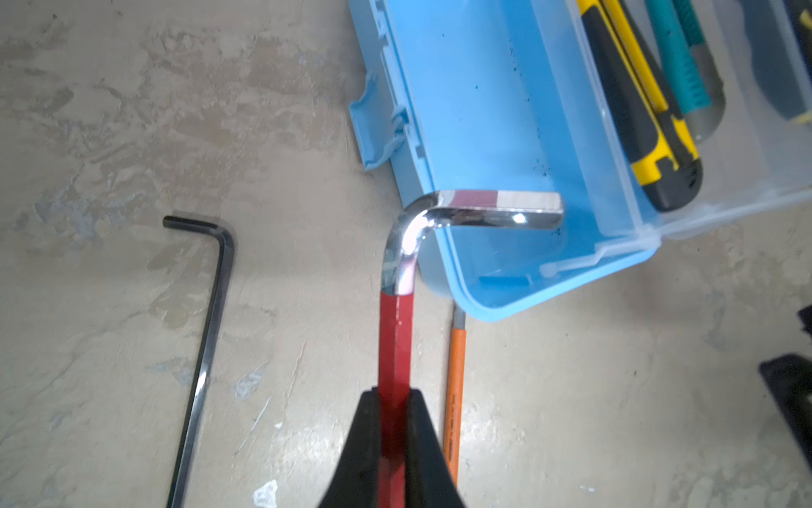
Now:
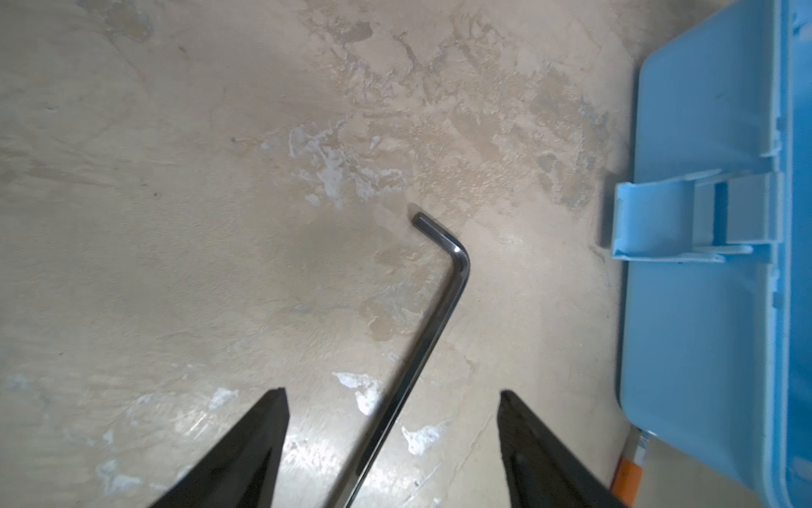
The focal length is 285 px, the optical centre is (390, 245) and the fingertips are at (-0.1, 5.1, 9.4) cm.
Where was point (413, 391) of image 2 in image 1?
[218, 354]
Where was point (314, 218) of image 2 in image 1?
[80, 260]
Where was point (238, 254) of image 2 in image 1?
[27, 314]
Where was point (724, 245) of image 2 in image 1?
[392, 122]
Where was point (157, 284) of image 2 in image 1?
out of view
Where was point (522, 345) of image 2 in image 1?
[315, 278]
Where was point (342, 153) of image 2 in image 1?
[84, 200]
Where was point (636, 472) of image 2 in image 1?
[461, 334]
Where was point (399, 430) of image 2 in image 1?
[221, 386]
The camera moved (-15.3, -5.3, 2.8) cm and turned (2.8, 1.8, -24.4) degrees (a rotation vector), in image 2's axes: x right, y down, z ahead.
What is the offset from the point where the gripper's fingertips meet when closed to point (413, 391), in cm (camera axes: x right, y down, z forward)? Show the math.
Same point in image 1: (218, 354)
Lens distortion: small
Without the rotation = (218, 354) rotated by (-2.8, -1.8, 24.4) degrees = (169, 286)
Disparity in x = 169 - 413 = -244 px
Pixels from centre = 169 - 390 = -221 px
Depth = (focal length * move right - pixels from centre * move ahead) / disparity = (285 * (-15.3) - (-221) * 2.8) / (-244) = (-4360.5 - (-618.8)) / (-244) = -3741.7 / (-244) = 15.3 cm
Right of the camera: about 1.2 cm
Down from the camera: about 7.4 cm
From the fingertips = (right, down, depth) - fingertips = (1.2, 7.4, 15.3) - (-0.1, 5.1, 9.4) = (1.3, 2.3, 5.9) cm
Is that point where the fingertips would close? no
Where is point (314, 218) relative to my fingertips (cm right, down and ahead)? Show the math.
Same point in image 1: (80, 260)
Lens distortion: small
Without the rotation = (80, 260) rotated by (-2.8, -1.8, 24.4) degrees = (82, 139)
Disparity in x = 82 - 314 = -232 px
Pixels from centre = 82 - 390 = -308 px
Depth = (focal length * move right - pixels from centre * move ahead) / disparity = (285 * (-15.3) - (-308) * 2.8) / (-232) = (-4360.5 - (-862.4)) / (-232) = -3498.1 / (-232) = 15.1 cm
Right of the camera = (x - centre x) * depth / focal length = (314 - 390) * 15.1 / 285 = -4.0 cm
Down from the camera = (y - centre y) * depth / focal length = (218 - 245) * 15.1 / 285 = -1.4 cm
From the fingertips = (right, down, depth) - fingertips = (-4.0, -1.4, 15.1) - (-0.1, 5.1, 9.4) = (-3.9, -6.5, 5.7) cm
Is that point where the fingertips would close? no
